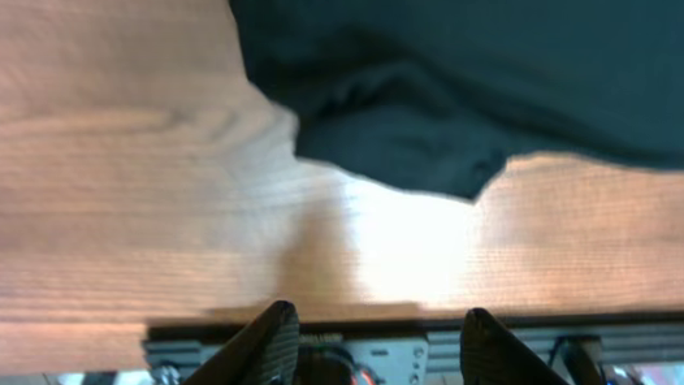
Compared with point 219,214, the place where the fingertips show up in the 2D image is lower.
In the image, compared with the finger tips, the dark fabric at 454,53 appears higher.
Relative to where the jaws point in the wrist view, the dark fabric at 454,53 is 0.020 metres up.
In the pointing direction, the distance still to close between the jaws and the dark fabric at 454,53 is 0.217 metres.
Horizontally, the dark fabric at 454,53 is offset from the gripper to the right.
